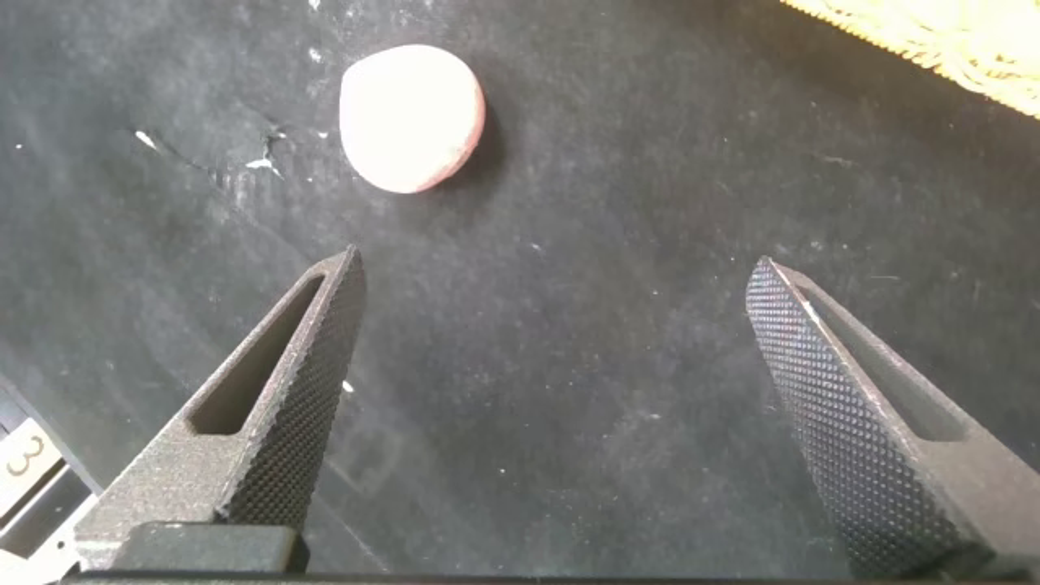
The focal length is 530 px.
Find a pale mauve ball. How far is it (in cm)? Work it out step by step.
Pixel: (410, 95)
Edge pixels: (412, 46), (412, 192)
Size in the image = 192 − 46 = 146 px
Real size ≈ 6.9 cm
Depth = focal length × real size ÷ size in the image = 530 × 6.9 ÷ 146 = 25.0 cm
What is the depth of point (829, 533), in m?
0.213
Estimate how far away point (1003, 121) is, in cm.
19.0
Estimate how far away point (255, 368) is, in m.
0.093
